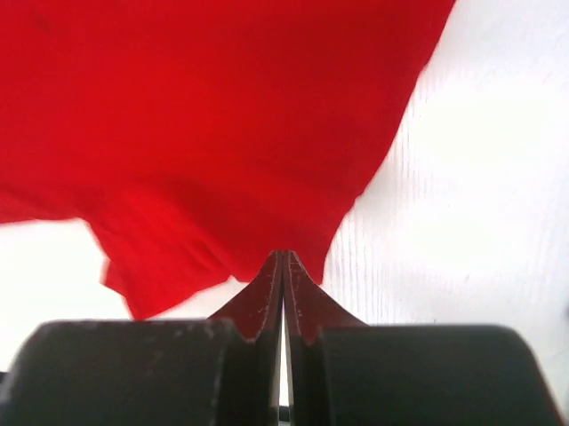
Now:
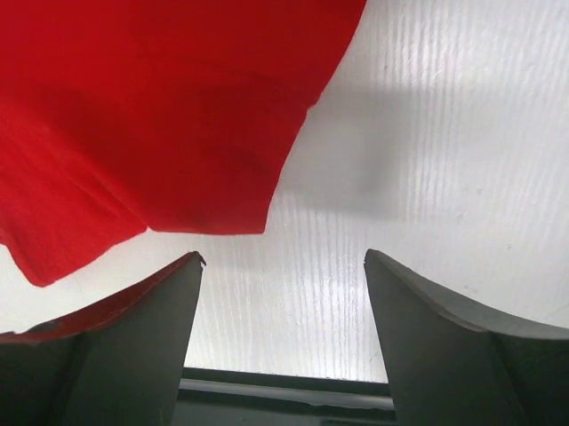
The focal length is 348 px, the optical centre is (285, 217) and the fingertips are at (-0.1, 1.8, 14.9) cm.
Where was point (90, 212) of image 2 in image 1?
[190, 267]
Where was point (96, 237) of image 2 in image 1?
[191, 285]
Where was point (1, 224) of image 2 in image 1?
[120, 274]
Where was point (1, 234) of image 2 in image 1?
[118, 282]
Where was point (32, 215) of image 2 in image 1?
[144, 268]
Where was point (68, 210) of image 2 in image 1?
[173, 265]
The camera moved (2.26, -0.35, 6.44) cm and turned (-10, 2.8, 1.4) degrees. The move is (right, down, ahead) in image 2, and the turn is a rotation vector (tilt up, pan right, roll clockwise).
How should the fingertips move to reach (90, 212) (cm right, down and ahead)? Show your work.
Same point in image 1: (190, 267)
Lens distortion: small
With the camera's turn undone = (190, 267) rotated by (10, -2.8, -1.4) degrees = (173, 209)
Disparity in x = 173 - 90 = 83 px
Pixels from centre = 173 - 285 = -112 px
Depth = (focal length * move right - pixels from centre * move ahead) / disparity = (348 * 2.26 - (-112) * 6.44) / 83 = (786.48 - (-721.28)) / 83 = 1507.76 / 83 = 18.2 cm
Right of the camera = (x - centre x) * depth / focal length = (90 - 285) * 18.2 / 348 = -10.2 cm
Down from the camera = (y - centre y) * depth / focal length = (212 - 217) * 18.2 / 348 = -0.3 cm
Offset = (right, down, depth) - fingertips = (-10.2, -0.3, 18.2) - (-0.1, 1.8, 14.9) = (-10.1, -2.1, 3.3) cm
Between the fingers? no
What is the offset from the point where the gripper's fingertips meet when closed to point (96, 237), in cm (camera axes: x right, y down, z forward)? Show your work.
Same point in image 1: (191, 285)
Lens distortion: small
With the camera's turn undone = (191, 285) rotated by (10, -2.8, -1.4) degrees = (175, 226)
Disparity in x = 175 - 96 = 79 px
Pixels from centre = 175 - 285 = -110 px
Depth = (focal length * move right - pixels from centre * move ahead) / disparity = (348 * 2.26 - (-110) * 6.44) / 79 = (786.48 - (-708.4)) / 79 = 1494.88 / 79 = 18.9 cm
Right of the camera = (x - centre x) * depth / focal length = (96 - 285) * 18.9 / 348 = -10.3 cm
Down from the camera = (y - centre y) * depth / focal length = (237 - 217) * 18.9 / 348 = 1.1 cm
Offset = (right, down, depth) - fingertips = (-10.3, 1.1, 18.9) - (-0.1, 1.8, 14.9) = (-10.2, -0.7, 4.0) cm
Between the fingers? no
